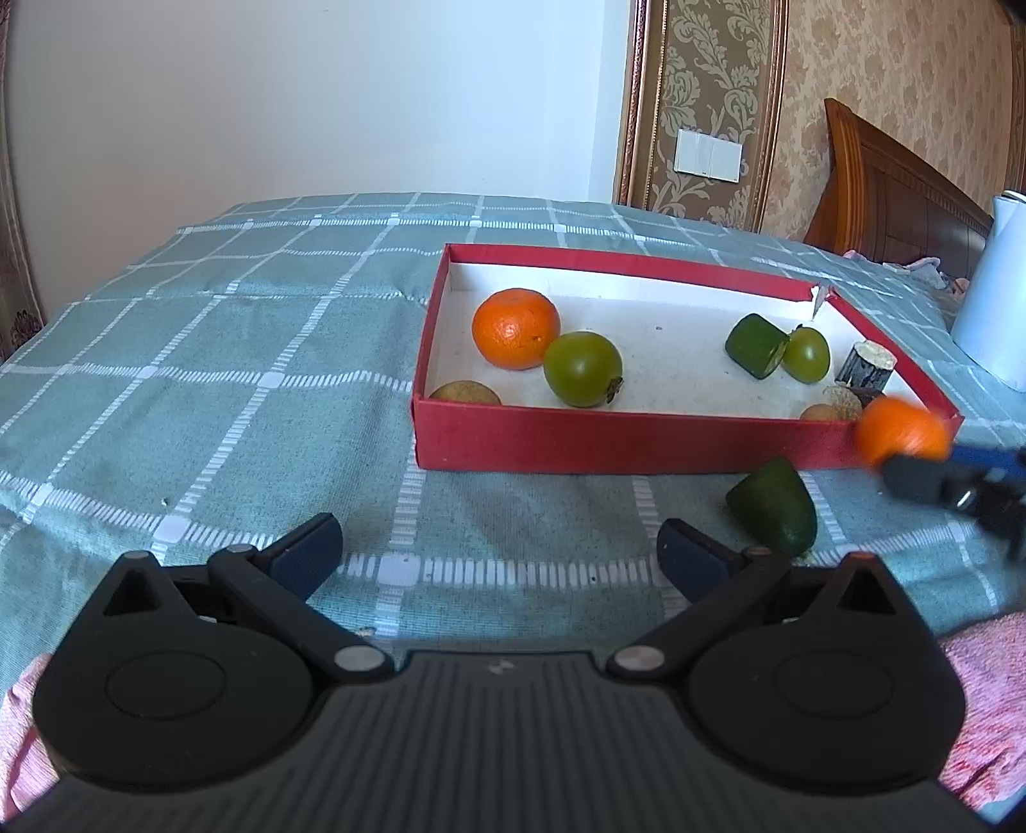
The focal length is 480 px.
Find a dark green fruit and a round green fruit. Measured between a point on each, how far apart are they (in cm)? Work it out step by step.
Dark green fruit: pixel (774, 507), depth ≈ 14.4 cm
Round green fruit: pixel (582, 369), depth ≈ 20.3 cm
Difference in the image plane ≈ 7.9 cm
Depth difference = 20.3 − 14.4 = 5.9 cm
Distance = √(difference in the image plane² + depth difference²) = √(7.9² + 5.9²) = 9.9 cm
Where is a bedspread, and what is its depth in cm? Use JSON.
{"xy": [193, 384], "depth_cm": 22.1}
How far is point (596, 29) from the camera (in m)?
0.691
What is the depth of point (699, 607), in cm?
7.3
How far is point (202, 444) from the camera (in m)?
0.184
